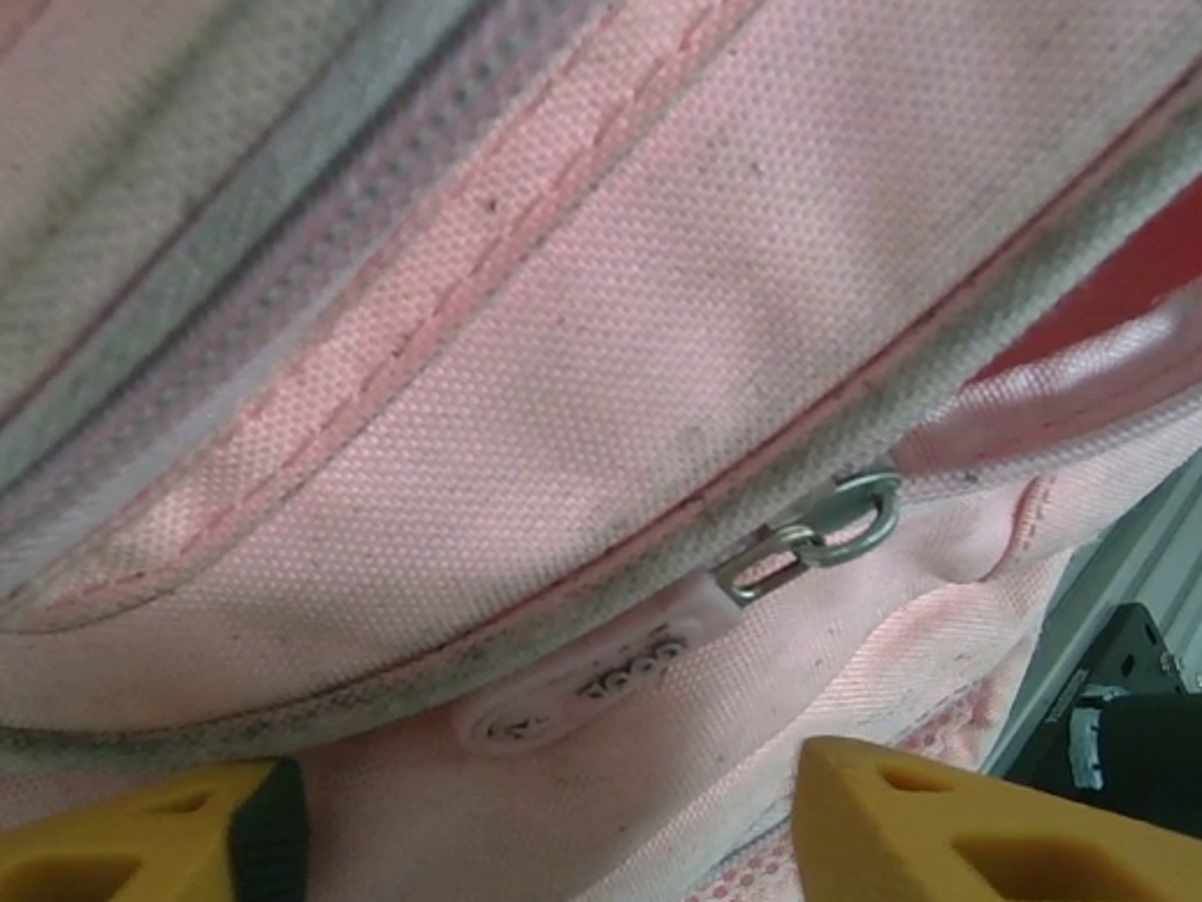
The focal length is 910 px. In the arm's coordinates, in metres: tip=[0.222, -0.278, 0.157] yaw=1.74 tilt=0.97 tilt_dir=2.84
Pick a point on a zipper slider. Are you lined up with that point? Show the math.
Zipper slider: at (855, 518)
Spot straight below the gripper: (536, 783)
Gap right in the picture ≈ 0.014 m
Gap up in the picture ≈ 0.023 m
Picture right, in the arm's axes = (cos(yaw), sin(yaw)) = (cos(1.74), sin(1.74)) = (-0.168, 0.986)
Picture up, in the arm's axes = (-sin(yaw), cos(yaw)) = (-0.986, -0.168)
Move = gap right × picture right + gap up × picture up = 0.014 × (-0.168, 0.986) + 0.023 × (-0.986, -0.168) = (-0.025, 0.010) m
Target = tip + move = (0.222, -0.278) + (-0.025, 0.010) = (0.197, -0.268) m
Distance to move = √((-0.025)² + 0.010²) = 0.027 m
Lined up (within 0.02 m)? 0.027 ≥ 0.02, so no
